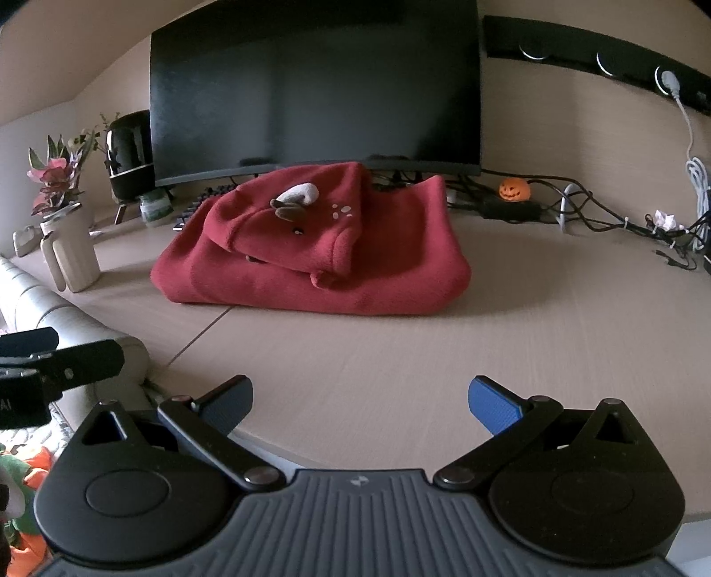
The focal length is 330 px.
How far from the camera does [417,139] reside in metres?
0.453

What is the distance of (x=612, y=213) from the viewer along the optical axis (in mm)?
441

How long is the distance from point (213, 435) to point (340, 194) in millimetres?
315

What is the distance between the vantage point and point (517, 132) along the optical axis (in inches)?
19.03

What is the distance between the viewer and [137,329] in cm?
31.2

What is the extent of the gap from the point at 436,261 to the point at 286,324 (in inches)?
6.03

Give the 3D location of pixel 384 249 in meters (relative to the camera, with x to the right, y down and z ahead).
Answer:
(0.018, -0.051, 0.321)

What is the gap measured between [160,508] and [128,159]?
37.37 inches

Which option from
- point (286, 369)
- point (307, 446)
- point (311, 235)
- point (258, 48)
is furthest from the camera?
point (258, 48)

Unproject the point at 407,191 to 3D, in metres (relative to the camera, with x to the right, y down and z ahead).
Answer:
(0.049, -0.133, 0.378)

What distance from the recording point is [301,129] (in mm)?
497

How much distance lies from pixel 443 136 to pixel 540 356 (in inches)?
13.69

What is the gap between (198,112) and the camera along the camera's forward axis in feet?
1.715

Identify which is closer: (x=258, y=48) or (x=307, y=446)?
(x=307, y=446)

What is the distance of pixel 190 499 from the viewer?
4.5 cm

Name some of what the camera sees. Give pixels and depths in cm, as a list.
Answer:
- small pumpkin [514, 189]: 49.3 cm

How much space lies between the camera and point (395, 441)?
0.199 meters

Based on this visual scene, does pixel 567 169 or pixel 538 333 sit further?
pixel 567 169
